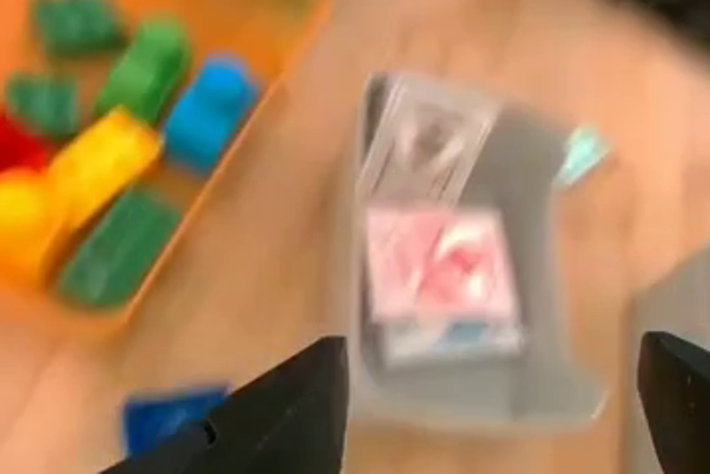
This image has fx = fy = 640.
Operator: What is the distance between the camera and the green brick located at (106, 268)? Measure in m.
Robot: The green brick located at (106, 268) sits about 0.308 m away.
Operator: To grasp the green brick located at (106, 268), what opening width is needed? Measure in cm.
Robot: Around 3.3 cm, I'd say.
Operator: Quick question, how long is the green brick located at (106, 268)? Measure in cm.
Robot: It comes to about 6.5 cm.
